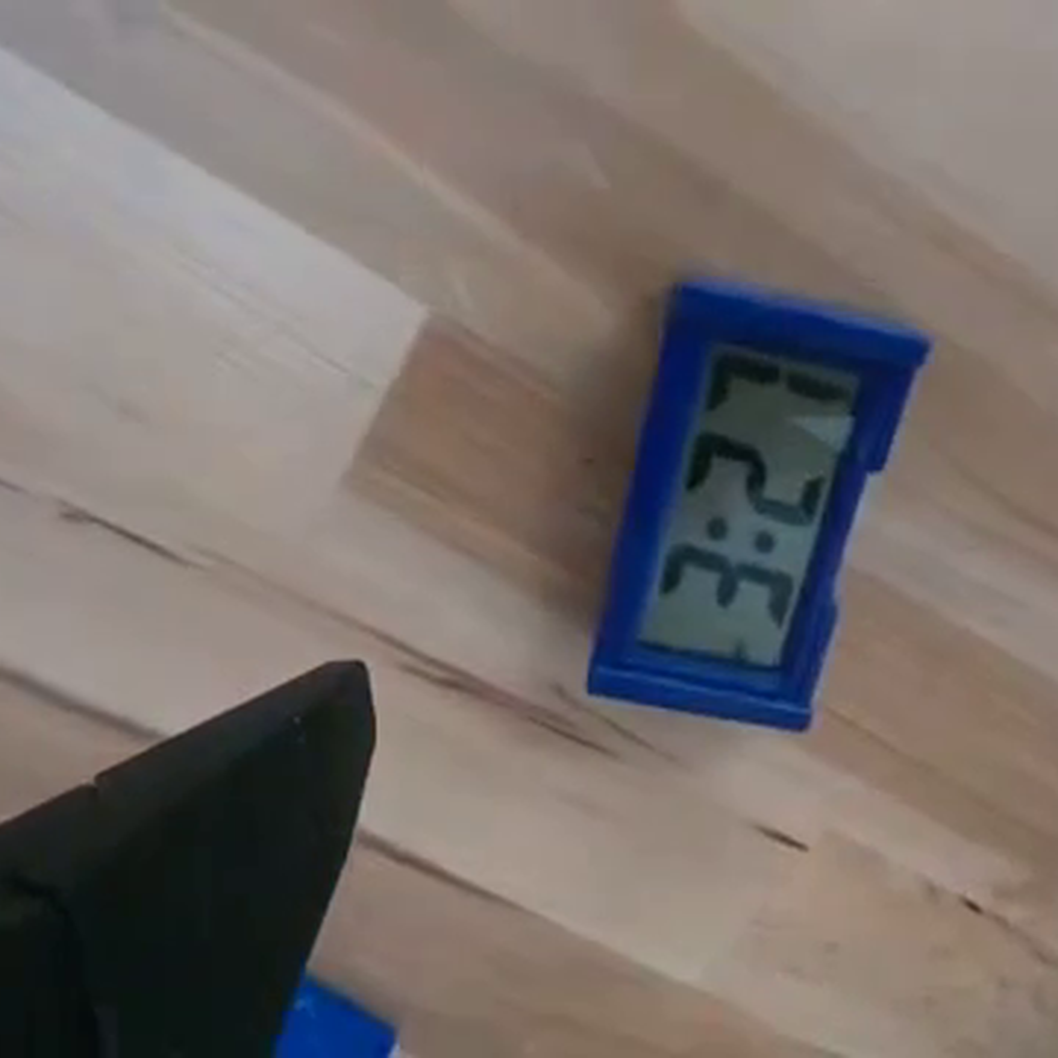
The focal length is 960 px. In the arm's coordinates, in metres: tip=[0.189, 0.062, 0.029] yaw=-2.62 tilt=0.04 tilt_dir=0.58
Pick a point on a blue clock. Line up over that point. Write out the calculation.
Blue clock: at (756, 536)
Spot straight below the gripper: (735, 551)
Gap right in the picture ≈ 0.002 m
Gap up in the picture ≈ 0.002 m
Picture right, in the arm's axes = (cos(yaw), sin(yaw)) = (cos(-2.62), sin(-2.62)) = (-0.867, -0.498)
Picture up, in the arm's axes = (-sin(yaw), cos(yaw)) = (0.498, -0.867)
Move = gap right × picture right + gap up × picture up = 0.002 × (-0.867, -0.498) + 0.002 × (0.498, -0.867) = (-0.001, -0.003) m
New position = tip + move = (0.189, 0.062) + (-0.001, -0.003) = (0.188, 0.059) m
Length of the move = √((-0.001)² + (-0.003)²) = 0.003 m
Lined up already (within 0.02 m)? 0.003 < 0.02, so yes
